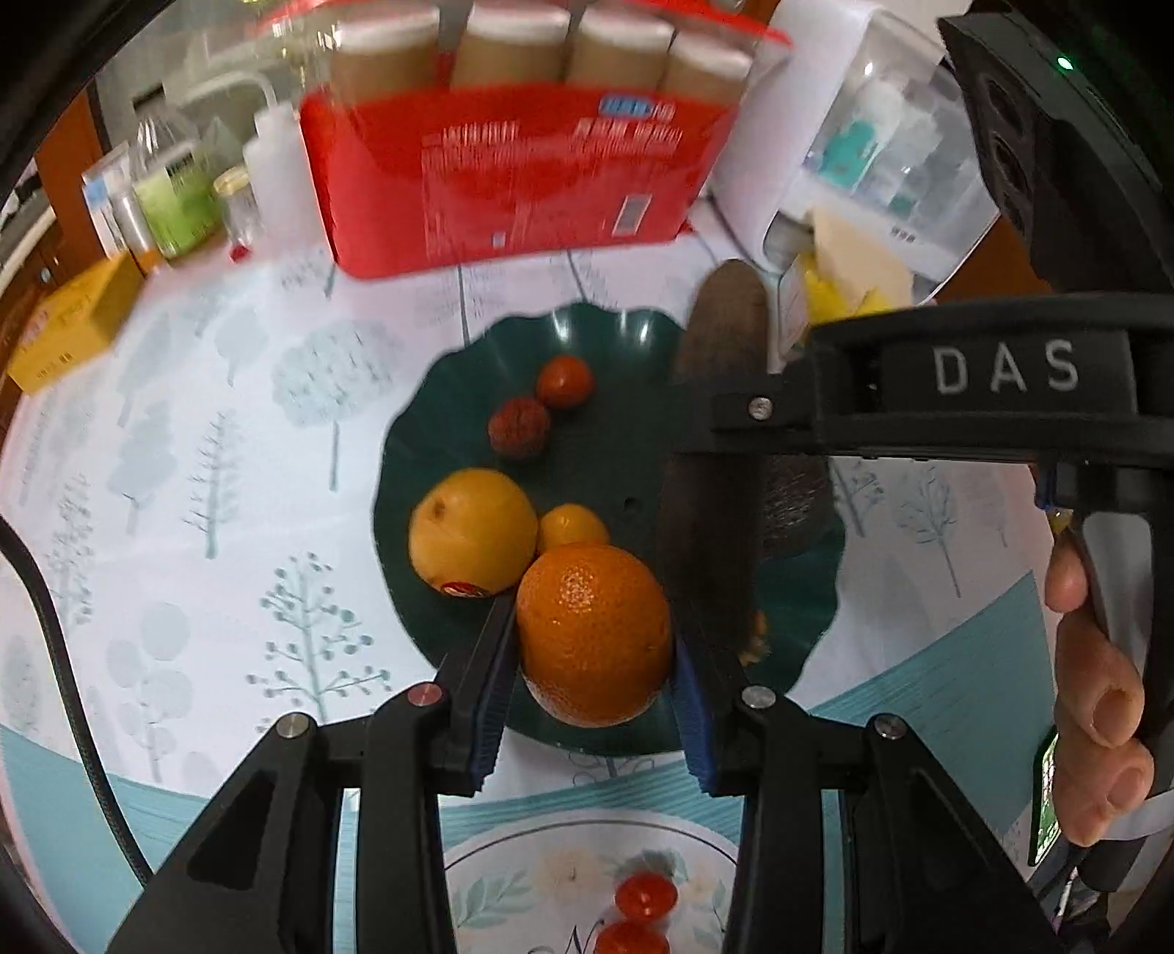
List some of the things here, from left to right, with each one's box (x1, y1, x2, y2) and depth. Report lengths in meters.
- dark green plate: [373, 303, 844, 757]; 0.235 m
- yellow round fruit: [408, 468, 538, 597]; 0.164 m
- red cherry tomato: [536, 355, 594, 410]; 0.227 m
- yellow round fruit: [537, 503, 610, 555]; 0.187 m

